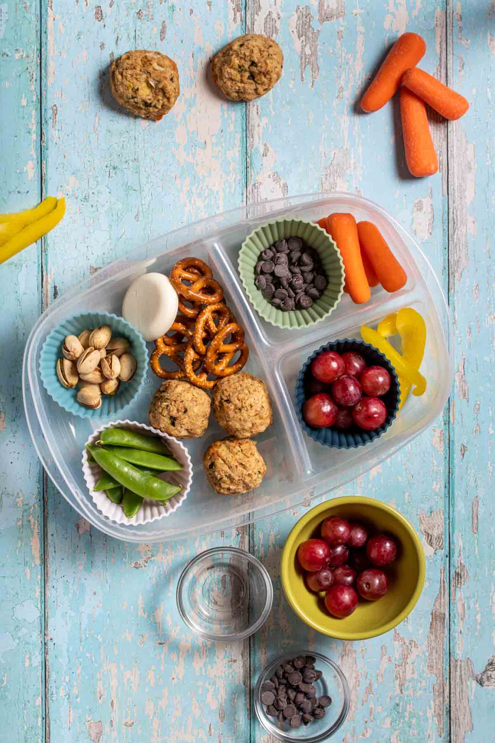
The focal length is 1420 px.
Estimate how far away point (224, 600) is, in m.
0.98
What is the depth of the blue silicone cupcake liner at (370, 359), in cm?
94.4
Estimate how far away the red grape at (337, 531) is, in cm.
94.7
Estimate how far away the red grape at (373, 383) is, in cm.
92.9
